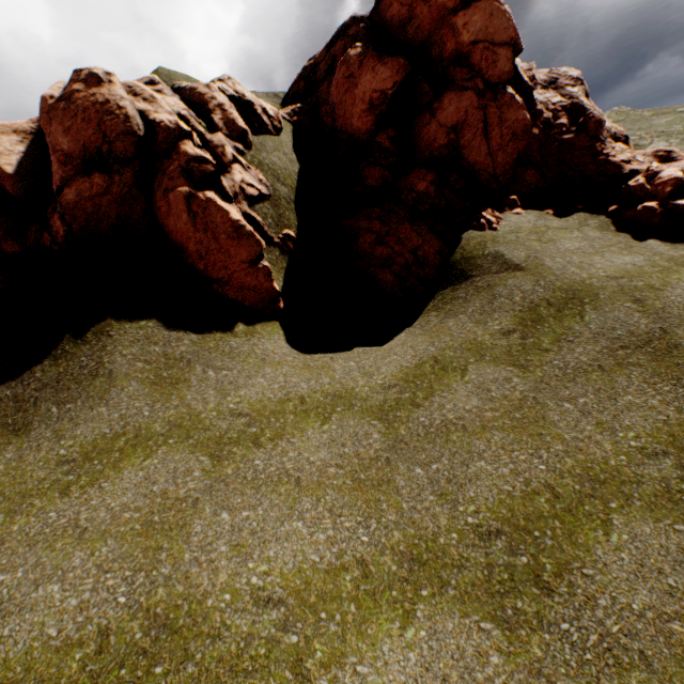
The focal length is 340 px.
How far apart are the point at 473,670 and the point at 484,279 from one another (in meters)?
7.94

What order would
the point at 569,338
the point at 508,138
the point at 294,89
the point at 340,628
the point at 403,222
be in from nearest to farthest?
the point at 340,628 → the point at 569,338 → the point at 403,222 → the point at 508,138 → the point at 294,89

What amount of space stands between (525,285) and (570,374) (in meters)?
2.69

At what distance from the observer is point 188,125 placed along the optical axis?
9359mm

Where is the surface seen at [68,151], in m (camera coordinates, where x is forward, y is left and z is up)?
(7.83, 6.25, 4.37)

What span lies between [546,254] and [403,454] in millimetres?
6897

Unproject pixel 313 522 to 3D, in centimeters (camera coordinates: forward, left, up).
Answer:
(503, 42, -265)

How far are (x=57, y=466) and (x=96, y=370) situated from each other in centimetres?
205

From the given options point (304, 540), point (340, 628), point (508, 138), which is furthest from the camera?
point (508, 138)

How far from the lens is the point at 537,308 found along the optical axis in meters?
7.86

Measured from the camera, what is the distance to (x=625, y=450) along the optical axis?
5.46 m

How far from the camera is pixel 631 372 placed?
20.9 feet

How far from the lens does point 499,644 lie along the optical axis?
3.98 m

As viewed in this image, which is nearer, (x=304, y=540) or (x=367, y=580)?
(x=367, y=580)

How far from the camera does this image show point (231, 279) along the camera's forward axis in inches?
347

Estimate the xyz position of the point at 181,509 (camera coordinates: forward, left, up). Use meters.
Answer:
(5.08, 2.39, -2.48)

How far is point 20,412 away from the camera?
691 cm

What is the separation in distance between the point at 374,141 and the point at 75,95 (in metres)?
8.56

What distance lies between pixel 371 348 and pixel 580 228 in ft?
26.3

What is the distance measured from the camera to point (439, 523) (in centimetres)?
505

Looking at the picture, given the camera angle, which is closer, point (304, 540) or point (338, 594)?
point (338, 594)

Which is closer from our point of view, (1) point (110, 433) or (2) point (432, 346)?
(1) point (110, 433)

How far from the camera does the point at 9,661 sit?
12.4 ft
